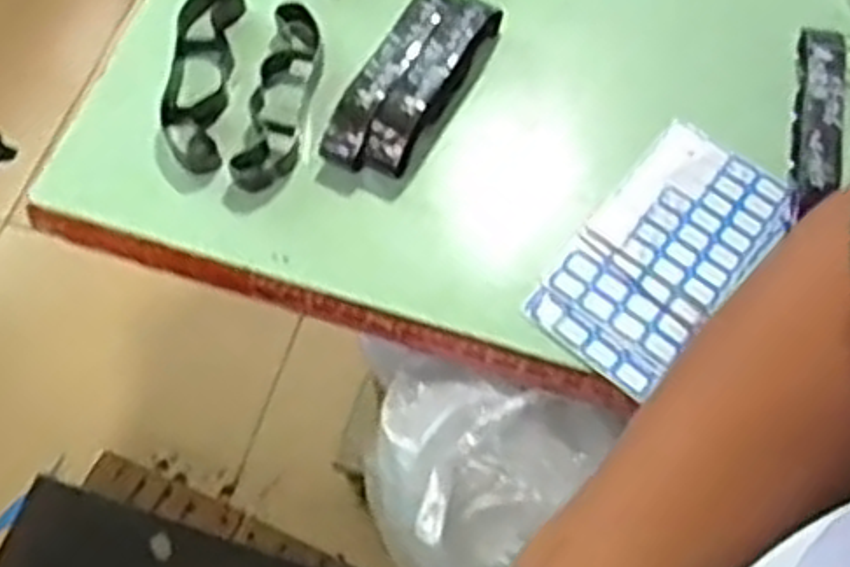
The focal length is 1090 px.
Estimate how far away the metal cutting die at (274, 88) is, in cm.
94.7
